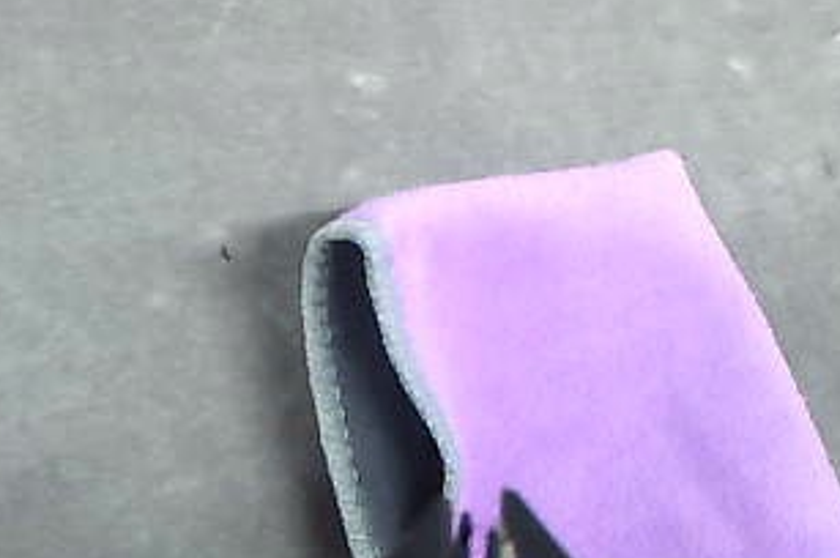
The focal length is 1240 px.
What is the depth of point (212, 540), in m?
0.269
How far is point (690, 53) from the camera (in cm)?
39.6
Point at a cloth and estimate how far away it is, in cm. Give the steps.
Pixel: (543, 335)
Endpoints: (343, 520), (783, 361)
Apparent size = √((783 − 343)² + (520 − 361)²) = 468 px
Physical size ≈ 11.5 cm
Depth = focal length × physical size / apparent size = 1240 × 11.5 / 468 = 30.5 cm
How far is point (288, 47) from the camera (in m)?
0.343
